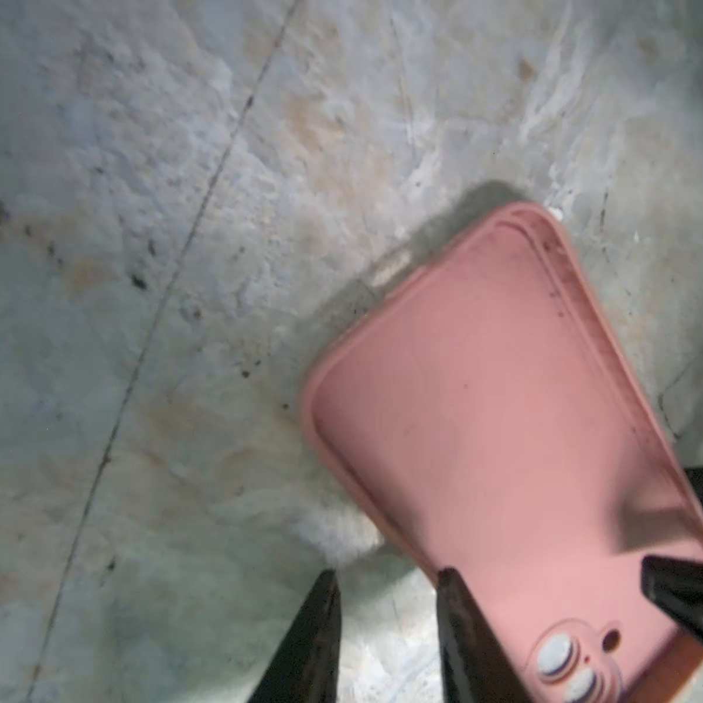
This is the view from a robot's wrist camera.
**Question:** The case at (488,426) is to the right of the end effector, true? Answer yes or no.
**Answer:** yes

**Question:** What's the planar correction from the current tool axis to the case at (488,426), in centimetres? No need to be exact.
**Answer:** Move the gripper 3 centimetres to the right and 3 centimetres up.

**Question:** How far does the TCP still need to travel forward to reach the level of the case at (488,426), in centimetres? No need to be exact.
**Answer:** 2 centimetres from the fingertips.

